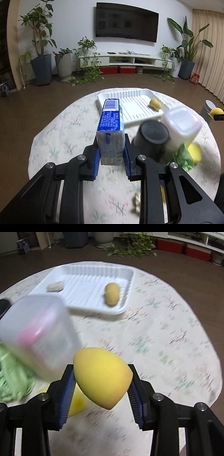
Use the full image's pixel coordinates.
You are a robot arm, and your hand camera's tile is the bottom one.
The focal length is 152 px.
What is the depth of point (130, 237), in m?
1.518
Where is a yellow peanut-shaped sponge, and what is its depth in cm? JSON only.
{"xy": [112, 294], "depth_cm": 35.4}
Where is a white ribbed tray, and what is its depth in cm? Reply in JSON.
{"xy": [89, 277], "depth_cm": 47.3}
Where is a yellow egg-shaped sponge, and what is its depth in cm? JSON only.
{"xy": [102, 377], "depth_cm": 9.3}
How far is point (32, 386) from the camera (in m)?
0.260
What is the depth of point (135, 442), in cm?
18.2
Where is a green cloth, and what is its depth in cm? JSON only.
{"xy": [10, 379], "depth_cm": 20.1}
